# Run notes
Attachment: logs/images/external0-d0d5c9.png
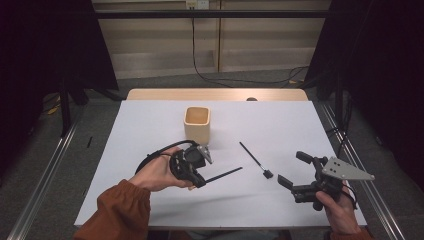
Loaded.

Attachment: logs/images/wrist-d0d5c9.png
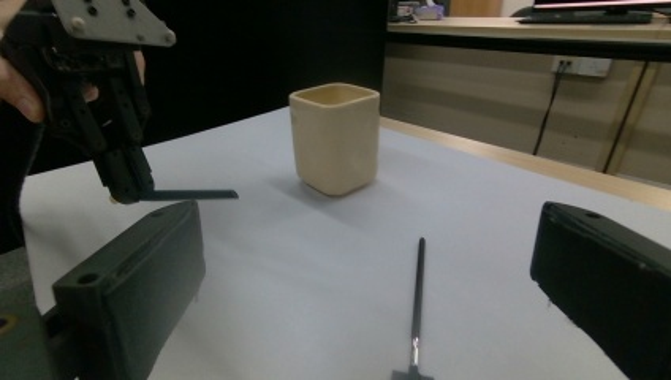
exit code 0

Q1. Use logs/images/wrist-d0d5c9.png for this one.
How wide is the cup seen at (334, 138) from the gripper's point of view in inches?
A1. 4 inches.

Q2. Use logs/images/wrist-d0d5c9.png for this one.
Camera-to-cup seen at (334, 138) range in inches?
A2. 14 inches.

